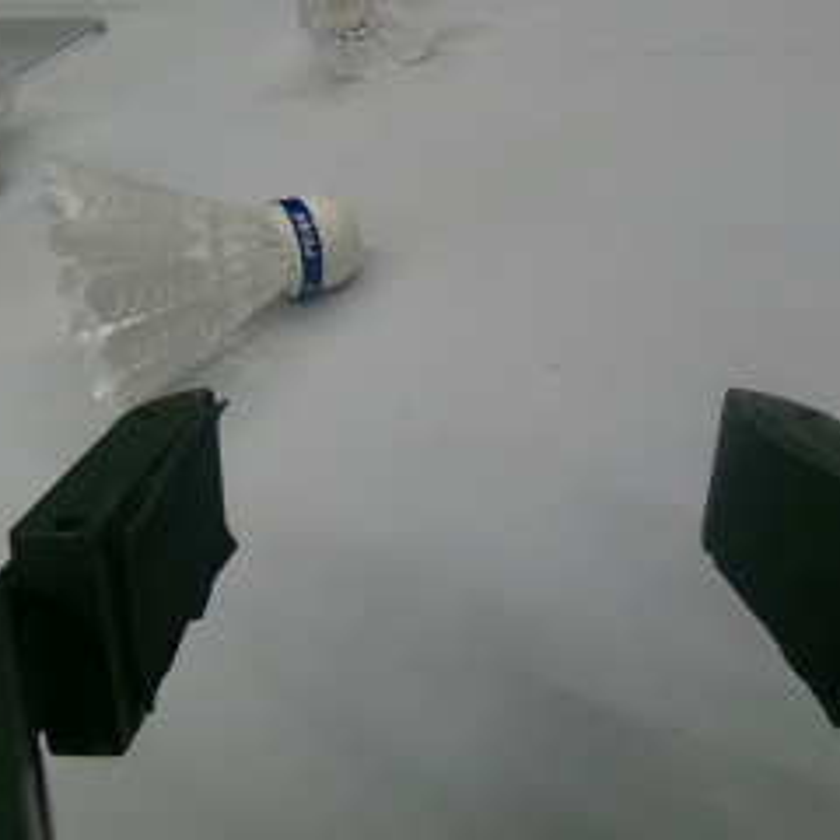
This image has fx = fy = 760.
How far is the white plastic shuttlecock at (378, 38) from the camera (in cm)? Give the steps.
True size ~ 5.0 cm
Edge pixels: (313, 38), (432, 38)
Size in the image = 432 - 313 = 119 px
Distance from the camera = focal length * true size / size in the image = 760 * 5.0 / 119 = 31.9 cm
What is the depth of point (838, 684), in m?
0.08
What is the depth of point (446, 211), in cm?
23.3
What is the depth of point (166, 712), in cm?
13.4
